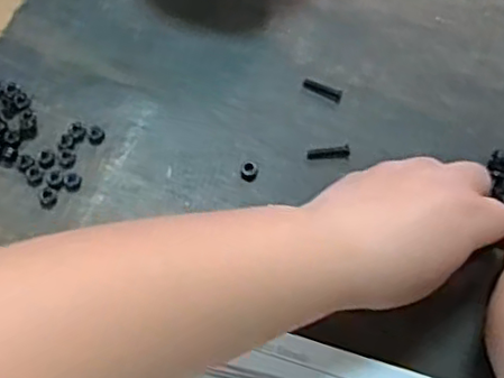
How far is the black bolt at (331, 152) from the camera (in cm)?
42.0
